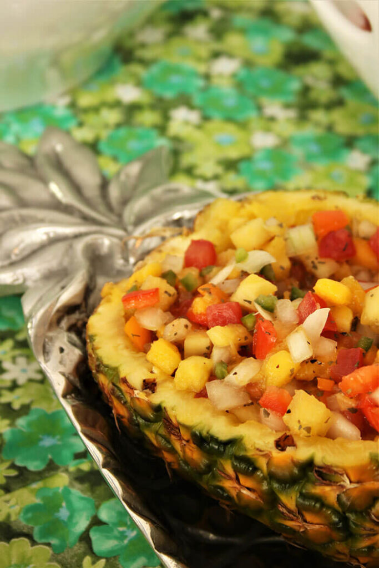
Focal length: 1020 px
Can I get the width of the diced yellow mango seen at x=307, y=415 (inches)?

0.6

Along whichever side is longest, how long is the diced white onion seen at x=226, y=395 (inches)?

0.6

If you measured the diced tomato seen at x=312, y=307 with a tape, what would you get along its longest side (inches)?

0.7

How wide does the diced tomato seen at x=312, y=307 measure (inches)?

0.5

